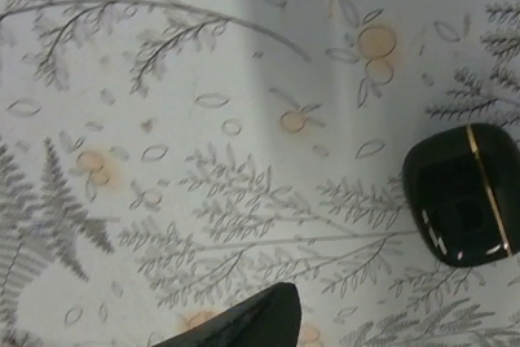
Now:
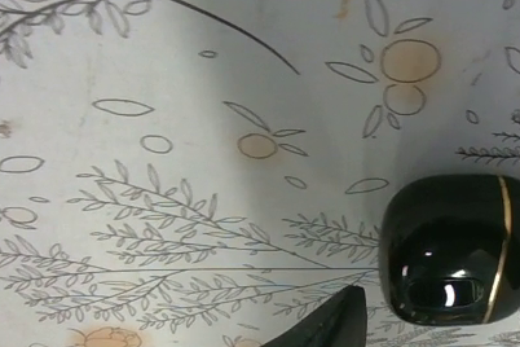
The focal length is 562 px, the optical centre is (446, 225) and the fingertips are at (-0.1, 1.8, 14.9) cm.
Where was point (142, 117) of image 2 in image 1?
[222, 107]
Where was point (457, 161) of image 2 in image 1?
[427, 119]
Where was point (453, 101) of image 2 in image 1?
[411, 69]
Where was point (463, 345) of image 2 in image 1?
[488, 328]
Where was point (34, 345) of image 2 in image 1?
[152, 334]
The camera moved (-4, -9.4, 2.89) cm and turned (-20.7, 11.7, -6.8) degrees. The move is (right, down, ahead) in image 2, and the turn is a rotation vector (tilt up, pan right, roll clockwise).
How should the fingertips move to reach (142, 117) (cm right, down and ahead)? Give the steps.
Match in image 1: (222, 107)
Lens distortion: small
Corrected for the turn = (222, 107) rotated by (20.7, -11.7, 6.8) degrees = (50, -212)
Shift in y = -212 - 117 = -329 px
Pixels from centre = -212 - 225 = -437 px
Depth = (focal length * move down - pixels from centre * move ahead) / shift = (562 * (-9.4) - (-437) * 2.89) / (-329) = (-5282.8 - (-1262.93)) / (-329) = -4019.87 / (-329) = 12.2 cm
Right of the camera = (x - centre x) * depth / focal length = (142 - 446) * 12.2 / 562 = -6.6 cm
Down from the camera = (y - centre y) * depth / focal length = (117 - 225) * 12.2 / 562 = -2.3 cm
From the fingertips = (right, down, depth) - fingertips = (-6.6, -2.3, 12.2) - (-0.1, 1.8, 14.9) = (-6.5, -4.1, -2.7) cm
Between the fingers? no
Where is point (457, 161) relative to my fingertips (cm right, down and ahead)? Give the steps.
Match in image 1: (427, 119)
Lens distortion: small
Corrected for the turn = (427, 119) rotated by (20.7, -11.7, 6.8) degrees = (325, -135)
Shift in y = -135 - 161 = -296 px
Pixels from centre = -135 - 225 = -360 px
Depth = (focal length * move down - pixels from centre * move ahead) / shift = (562 * (-9.4) - (-360) * 2.89) / (-296) = (-5282.8 - (-1040.4)) / (-296) = -4242.4 / (-296) = 14.3 cm
Right of the camera = (x - centre x) * depth / focal length = (457 - 446) * 14.3 / 562 = 0.3 cm
Down from the camera = (y - centre y) * depth / focal length = (161 - 225) * 14.3 / 562 = -1.6 cm
From the fingertips = (right, down, depth) - fingertips = (0.3, -1.6, 14.3) - (-0.1, 1.8, 14.9) = (0.4, -3.4, -0.6) cm
Between the fingers? no
